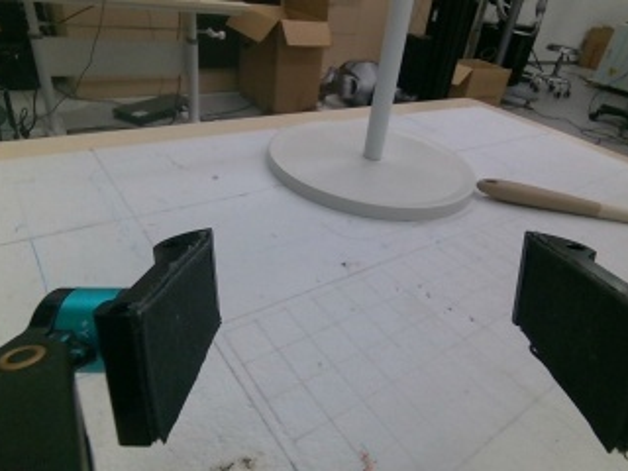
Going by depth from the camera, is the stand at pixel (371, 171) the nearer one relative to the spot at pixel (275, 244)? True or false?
False.
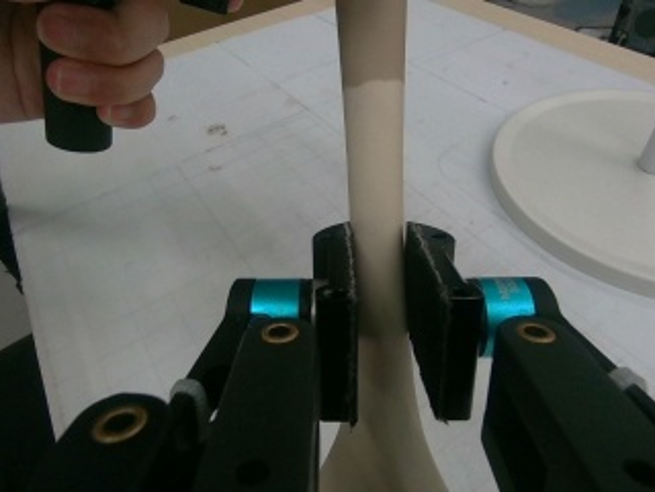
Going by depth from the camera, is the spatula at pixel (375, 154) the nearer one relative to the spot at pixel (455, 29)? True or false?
True.
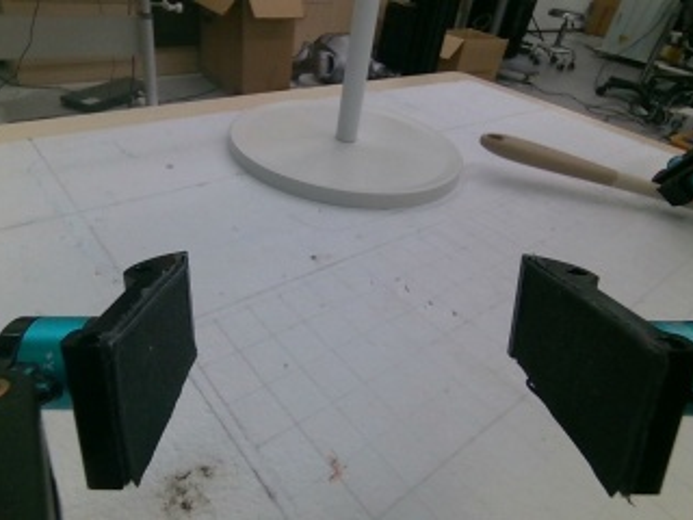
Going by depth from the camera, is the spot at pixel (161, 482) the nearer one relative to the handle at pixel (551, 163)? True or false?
True.
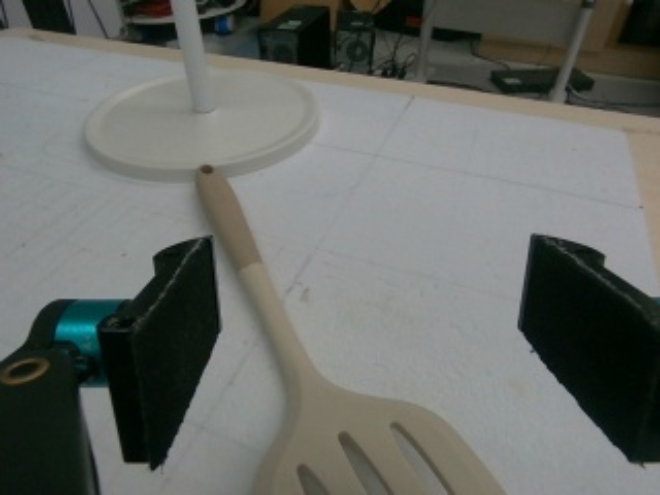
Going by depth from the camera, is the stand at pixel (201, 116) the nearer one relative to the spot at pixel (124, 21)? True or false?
True.
